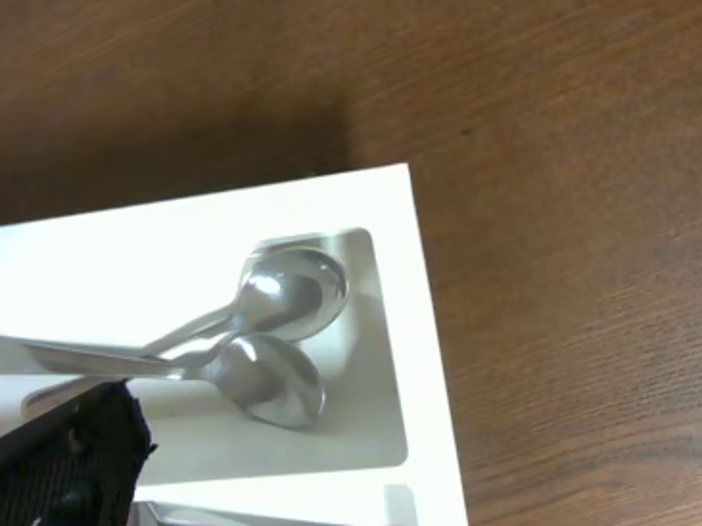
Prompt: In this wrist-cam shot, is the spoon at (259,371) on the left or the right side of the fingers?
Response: Left, as far as I can tell.

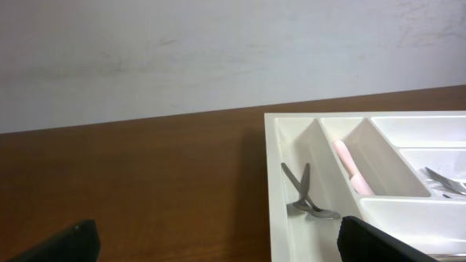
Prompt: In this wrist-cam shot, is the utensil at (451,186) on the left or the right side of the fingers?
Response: Right, as far as I can tell.

